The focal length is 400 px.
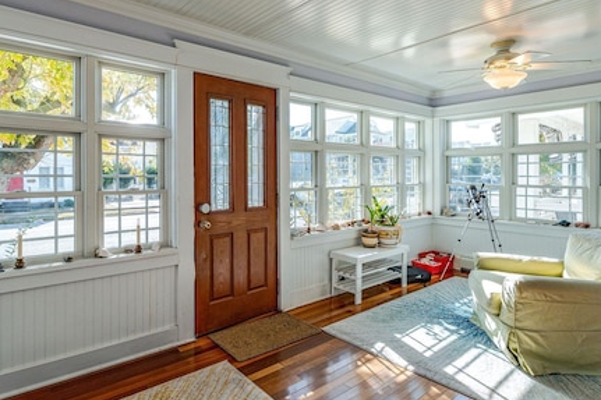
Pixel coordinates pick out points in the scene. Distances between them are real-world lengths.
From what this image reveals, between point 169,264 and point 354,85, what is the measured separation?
9.53 feet

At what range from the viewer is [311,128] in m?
4.43

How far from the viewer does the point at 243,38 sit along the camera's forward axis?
11.8 ft

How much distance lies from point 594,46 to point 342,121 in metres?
2.56

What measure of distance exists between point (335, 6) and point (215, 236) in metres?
2.08

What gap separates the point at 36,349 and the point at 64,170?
1193 millimetres

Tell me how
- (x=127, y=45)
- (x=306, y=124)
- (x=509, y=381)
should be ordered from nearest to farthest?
(x=509, y=381) < (x=127, y=45) < (x=306, y=124)

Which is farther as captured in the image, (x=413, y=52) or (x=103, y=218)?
(x=413, y=52)

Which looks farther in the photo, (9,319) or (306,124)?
(306,124)

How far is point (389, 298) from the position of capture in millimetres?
4225

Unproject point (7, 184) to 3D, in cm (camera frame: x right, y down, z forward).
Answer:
(-188, -10, 263)

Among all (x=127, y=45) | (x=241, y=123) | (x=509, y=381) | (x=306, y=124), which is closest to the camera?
(x=509, y=381)

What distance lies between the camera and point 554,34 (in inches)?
135

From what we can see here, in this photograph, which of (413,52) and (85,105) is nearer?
(85,105)

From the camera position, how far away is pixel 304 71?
4167 mm

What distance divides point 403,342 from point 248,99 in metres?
2.50

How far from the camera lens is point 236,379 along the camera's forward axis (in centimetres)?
262

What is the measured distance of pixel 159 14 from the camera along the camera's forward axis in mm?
3086

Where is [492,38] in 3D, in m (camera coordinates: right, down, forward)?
(1.74, -1.46, 3.58)

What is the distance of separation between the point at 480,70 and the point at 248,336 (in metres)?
3.64

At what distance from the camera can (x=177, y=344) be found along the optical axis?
10.5 feet

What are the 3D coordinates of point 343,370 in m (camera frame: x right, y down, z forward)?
(0.31, 1.19, 2.74)

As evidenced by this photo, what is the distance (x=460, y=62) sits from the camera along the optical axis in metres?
4.29
